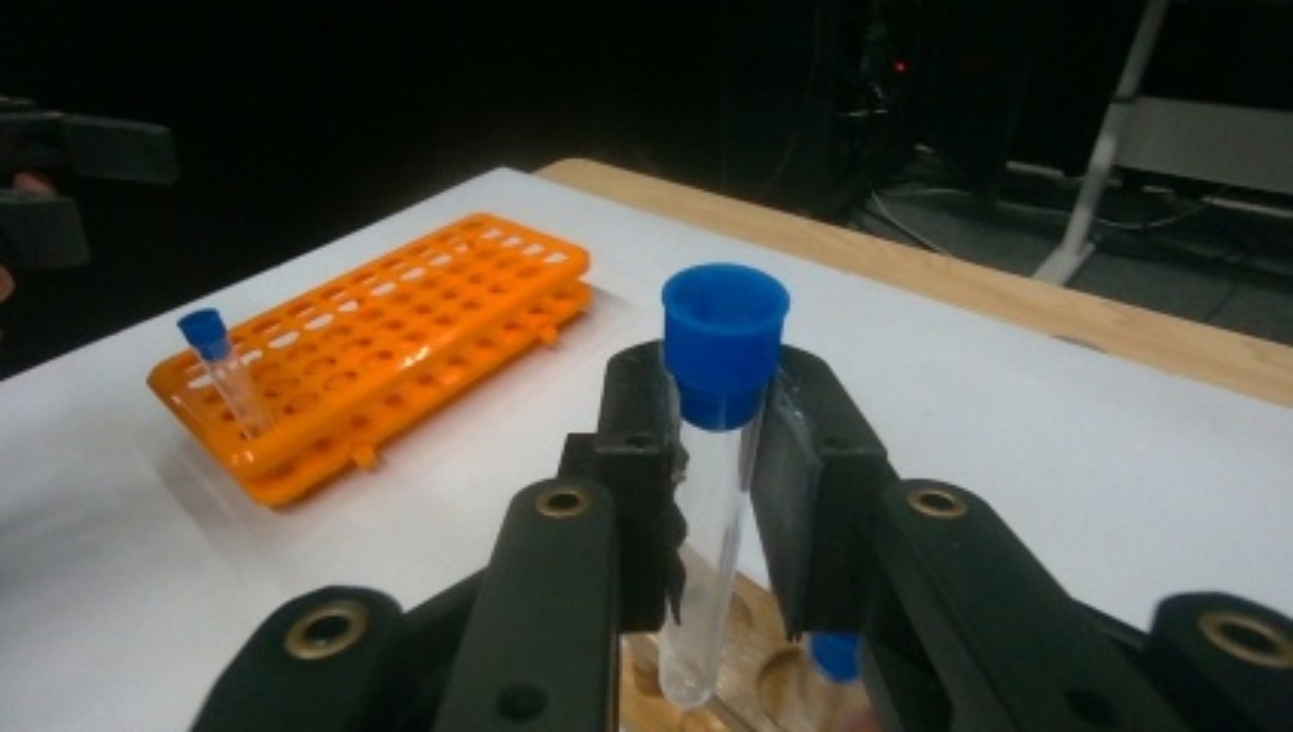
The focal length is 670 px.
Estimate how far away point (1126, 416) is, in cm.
34.8
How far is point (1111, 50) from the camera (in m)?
1.723
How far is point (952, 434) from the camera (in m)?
0.348
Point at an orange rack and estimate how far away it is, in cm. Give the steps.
Location: (364, 352)
Endpoints: (202, 444), (587, 260)
Size in pixels = √((587 - 202)² + (444 - 260)²) = 427 px
Real size ≈ 23.6 cm
Depth = focal length · real size / size in pixels = 670 · 23.6 / 427 = 37.0 cm
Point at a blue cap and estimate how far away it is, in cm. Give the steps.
Location: (724, 300)
Endpoints: (725, 266), (725, 428)
Size in pixels = 428 - 266 = 162 px
Real size ≈ 1.9 cm
Depth = focal length · real size / size in pixels = 670 · 1.9 / 162 = 7.9 cm
